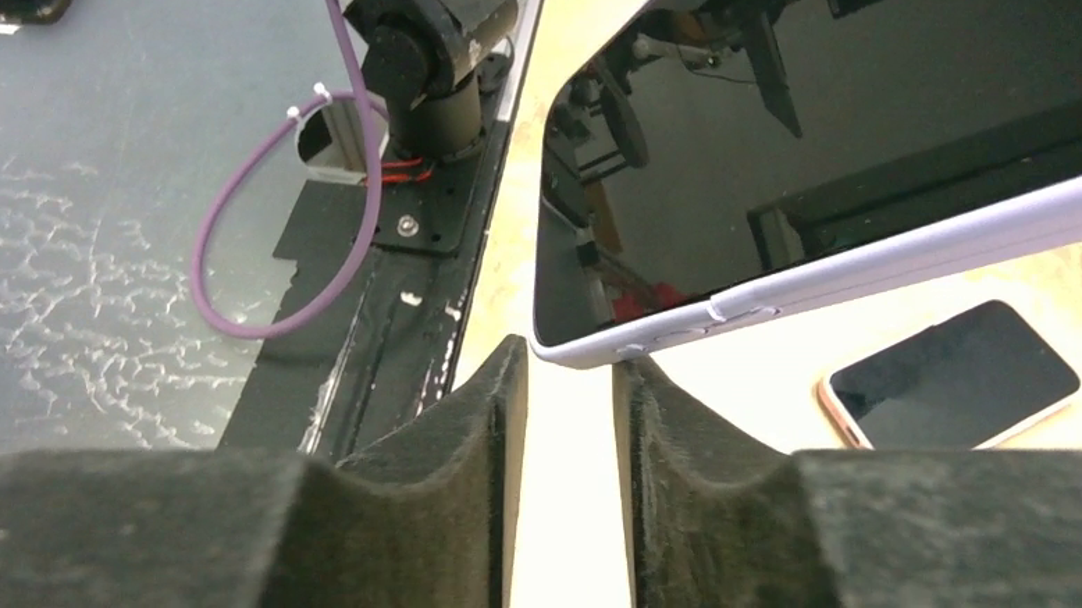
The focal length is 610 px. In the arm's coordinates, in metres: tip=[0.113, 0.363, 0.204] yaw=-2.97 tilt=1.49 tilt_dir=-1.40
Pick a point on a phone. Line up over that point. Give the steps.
Phone: at (956, 388)
Going straight down, the gripper lands at: (569, 345)
Offset right in the image ≈ 0.229 m
Offset up in the image ≈ 0.073 m (measured in the arm's xy plane; from this camera angle, the point appears below the landing spot)
Image right, in the arm's axes = (cos(yaw), sin(yaw)) = (cos(-2.97), sin(-2.97)) = (-0.985, -0.171)
Image up, in the arm's axes = (-sin(yaw), cos(yaw)) = (0.171, -0.985)
Move = offset right × image right + offset up × image up = 0.229 × (-0.985, -0.171) + 0.073 × (0.171, -0.985) = (-0.213, -0.111) m
New position = tip + move = (0.113, 0.363) + (-0.213, -0.111) = (-0.100, 0.252) m
Distance to move = √((-0.213)² + (-0.111)²) = 0.240 m
Lined up before moving (within 0.02 m)? 0.240 ≥ 0.02, so no
